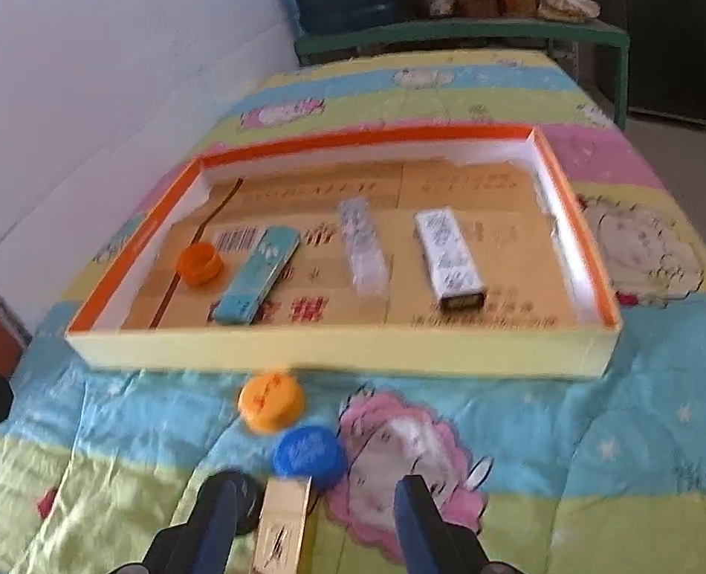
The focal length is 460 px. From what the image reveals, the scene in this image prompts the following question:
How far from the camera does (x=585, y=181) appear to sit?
331mm

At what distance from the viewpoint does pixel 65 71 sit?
33.9 cm

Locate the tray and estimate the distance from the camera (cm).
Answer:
[337, 355], 21.1 cm

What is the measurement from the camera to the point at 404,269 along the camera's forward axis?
270mm

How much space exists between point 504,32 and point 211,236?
37.18 inches

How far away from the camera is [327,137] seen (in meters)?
0.378

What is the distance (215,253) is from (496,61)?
584 mm

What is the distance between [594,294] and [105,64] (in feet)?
1.599

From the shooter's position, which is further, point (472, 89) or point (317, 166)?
point (472, 89)

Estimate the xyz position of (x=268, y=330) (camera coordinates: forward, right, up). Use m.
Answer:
(0.207, -0.039, -0.020)

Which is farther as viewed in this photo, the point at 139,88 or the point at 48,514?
the point at 139,88

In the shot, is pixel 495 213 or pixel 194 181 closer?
pixel 495 213

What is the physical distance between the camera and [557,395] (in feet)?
0.623

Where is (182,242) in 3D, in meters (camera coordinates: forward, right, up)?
(0.335, -0.130, 0.038)

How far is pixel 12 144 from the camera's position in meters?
0.286

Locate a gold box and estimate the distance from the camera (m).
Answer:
[280, 552], 0.143 m

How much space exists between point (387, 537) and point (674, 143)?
2.055 m

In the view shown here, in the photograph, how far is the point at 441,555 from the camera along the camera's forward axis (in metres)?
0.077

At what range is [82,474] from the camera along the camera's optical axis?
0.197 metres

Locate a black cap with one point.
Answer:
[241,495]
